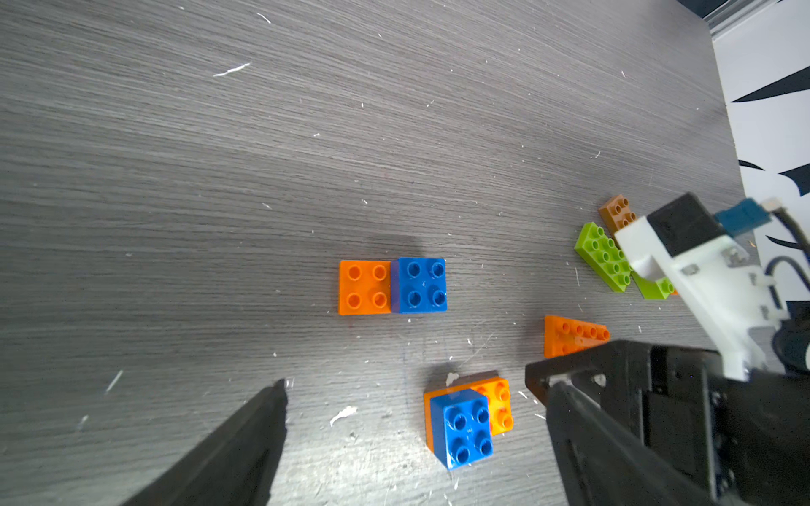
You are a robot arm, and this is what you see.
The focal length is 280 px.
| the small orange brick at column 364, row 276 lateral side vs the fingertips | left |
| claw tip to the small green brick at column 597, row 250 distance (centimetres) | 25.6 |
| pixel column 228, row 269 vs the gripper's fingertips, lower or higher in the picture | higher |
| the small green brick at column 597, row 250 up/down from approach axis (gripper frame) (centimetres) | 3.9 down |
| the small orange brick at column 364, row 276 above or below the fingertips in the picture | above |
